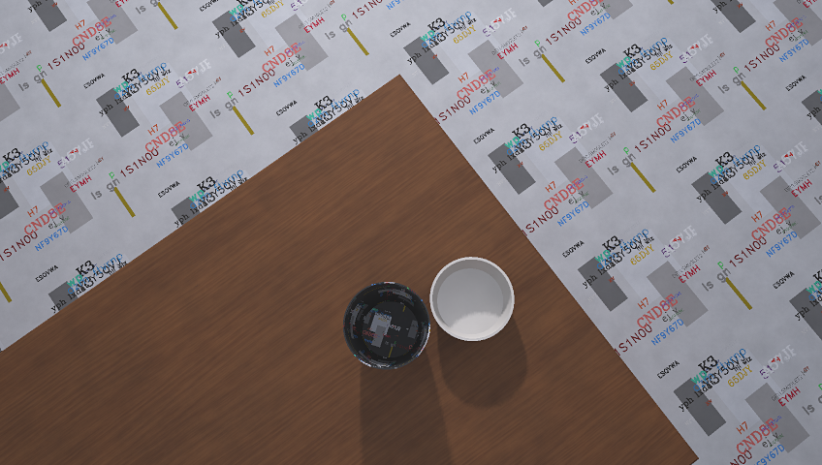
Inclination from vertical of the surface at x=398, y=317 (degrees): 90 deg
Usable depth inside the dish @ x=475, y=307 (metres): 0.030 m
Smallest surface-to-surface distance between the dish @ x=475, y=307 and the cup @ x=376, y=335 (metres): 0.009 m
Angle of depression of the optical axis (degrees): 79 deg
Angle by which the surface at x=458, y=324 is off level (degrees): 1 deg
